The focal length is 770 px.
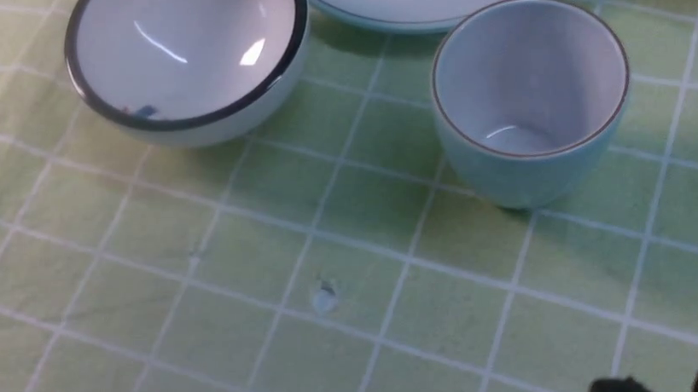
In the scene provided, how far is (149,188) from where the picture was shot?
1.270ft

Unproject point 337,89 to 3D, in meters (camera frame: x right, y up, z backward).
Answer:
(-0.006, 0.054, -0.394)

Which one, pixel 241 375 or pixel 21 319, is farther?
pixel 21 319

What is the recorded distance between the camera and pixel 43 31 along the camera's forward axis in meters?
0.444

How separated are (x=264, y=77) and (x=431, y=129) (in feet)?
0.273

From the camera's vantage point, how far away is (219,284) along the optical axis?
0.358 meters

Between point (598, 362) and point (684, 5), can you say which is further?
point (684, 5)

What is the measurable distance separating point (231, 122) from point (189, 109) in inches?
1.94

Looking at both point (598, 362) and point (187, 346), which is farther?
point (187, 346)

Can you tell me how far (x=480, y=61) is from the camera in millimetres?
322

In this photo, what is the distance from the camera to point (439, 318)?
0.333m

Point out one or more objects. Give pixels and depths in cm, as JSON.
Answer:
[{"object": "black-rimmed bowl", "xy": [185, 39], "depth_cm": 39.1}, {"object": "thin-rimmed cup", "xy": [532, 100], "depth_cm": 34.8}]

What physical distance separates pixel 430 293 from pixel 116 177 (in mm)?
170

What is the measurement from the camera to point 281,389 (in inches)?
13.06

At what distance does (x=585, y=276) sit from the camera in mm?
330

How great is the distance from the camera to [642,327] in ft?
1.037

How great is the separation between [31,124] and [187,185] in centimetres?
9.8

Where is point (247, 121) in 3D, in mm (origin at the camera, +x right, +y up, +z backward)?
(-45, 33, -345)
